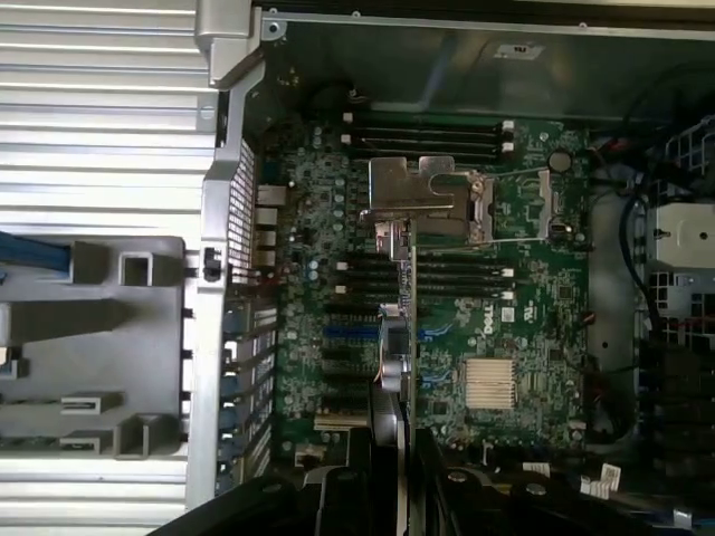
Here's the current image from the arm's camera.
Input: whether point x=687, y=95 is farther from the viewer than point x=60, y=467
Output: no
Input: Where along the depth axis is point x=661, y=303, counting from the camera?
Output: 39.3 cm or so.
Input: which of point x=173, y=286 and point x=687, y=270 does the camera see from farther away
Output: Point x=173, y=286 sits farther back.
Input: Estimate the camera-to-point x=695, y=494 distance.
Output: It's about 32.9 cm away.
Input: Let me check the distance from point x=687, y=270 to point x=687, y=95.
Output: Roughly 14.4 cm in a straight line.
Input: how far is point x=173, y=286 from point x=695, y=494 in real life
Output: That's roughly 46.8 cm.
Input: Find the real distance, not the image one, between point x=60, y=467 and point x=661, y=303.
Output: 57.7 cm
